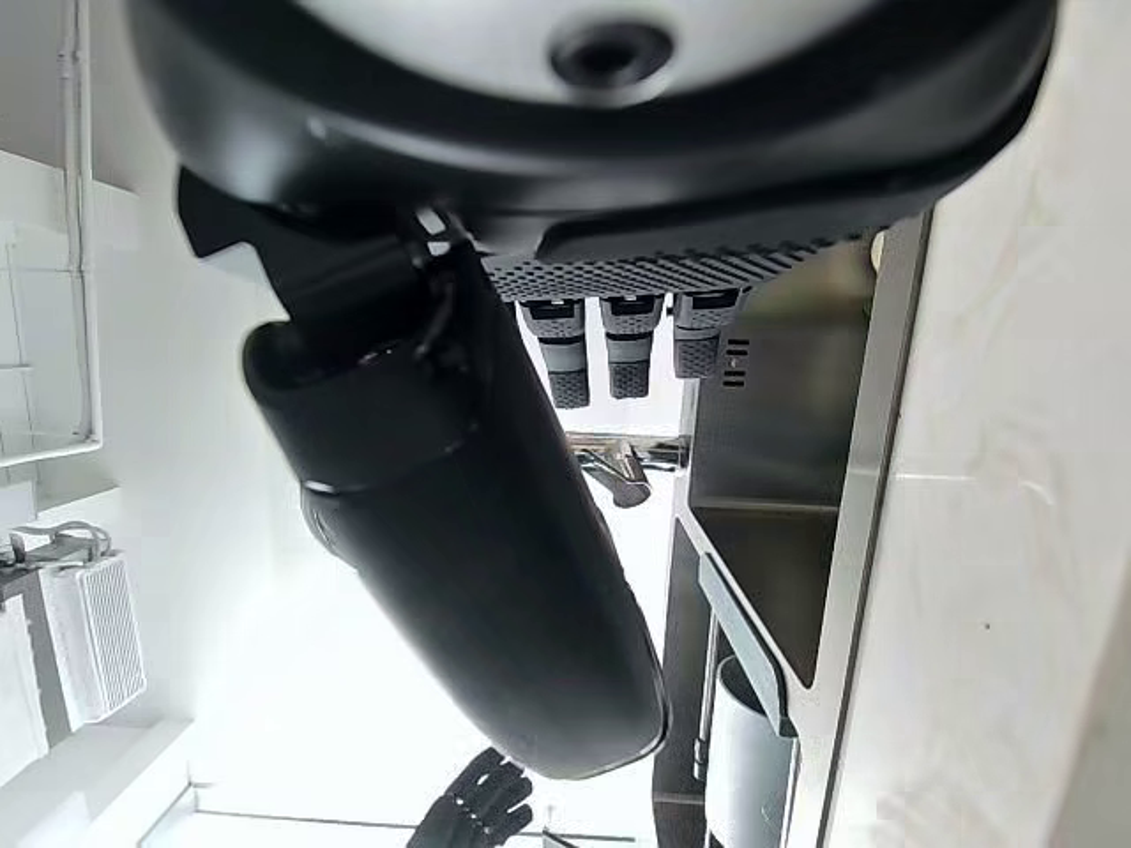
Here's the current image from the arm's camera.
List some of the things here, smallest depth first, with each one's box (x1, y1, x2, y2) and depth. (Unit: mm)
1. white cylindrical container: [705, 655, 793, 848]; 348 mm
2. stainless steel sink: [654, 219, 928, 848]; 495 mm

